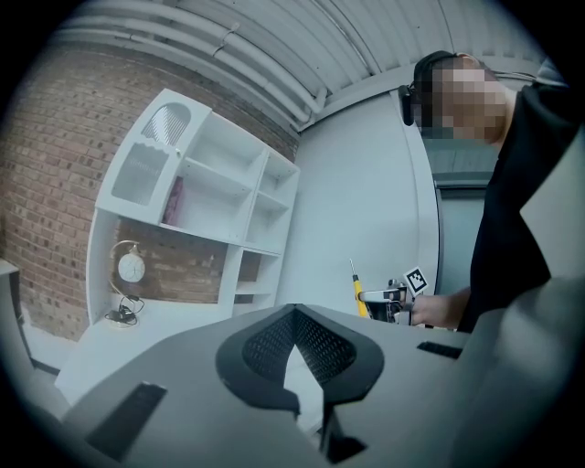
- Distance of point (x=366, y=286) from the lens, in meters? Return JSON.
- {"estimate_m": 0.657}
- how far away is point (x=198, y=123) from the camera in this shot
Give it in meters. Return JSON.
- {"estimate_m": 0.496}
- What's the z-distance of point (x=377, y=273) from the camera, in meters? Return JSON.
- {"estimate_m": 0.635}
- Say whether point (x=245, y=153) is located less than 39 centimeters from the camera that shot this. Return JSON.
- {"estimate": false}
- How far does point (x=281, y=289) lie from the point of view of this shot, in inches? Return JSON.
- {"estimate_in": 42.1}
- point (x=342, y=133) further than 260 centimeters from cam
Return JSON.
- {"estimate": false}
